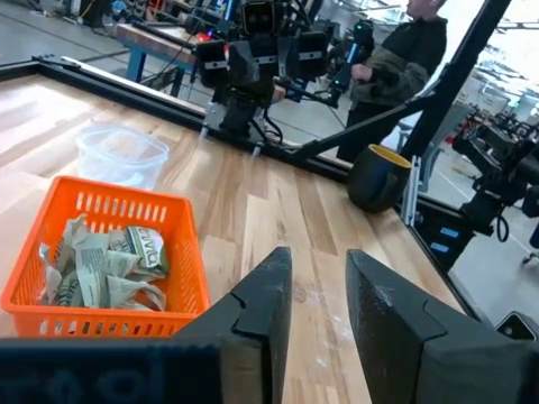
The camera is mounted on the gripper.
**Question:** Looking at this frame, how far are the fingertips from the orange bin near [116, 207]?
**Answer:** 26.5 centimeters

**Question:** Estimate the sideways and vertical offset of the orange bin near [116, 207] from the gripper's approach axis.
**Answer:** 16.4 centimeters left; 5.4 centimeters down

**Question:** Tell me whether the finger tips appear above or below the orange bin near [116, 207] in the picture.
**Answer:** below

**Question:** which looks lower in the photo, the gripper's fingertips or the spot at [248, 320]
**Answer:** the spot at [248, 320]

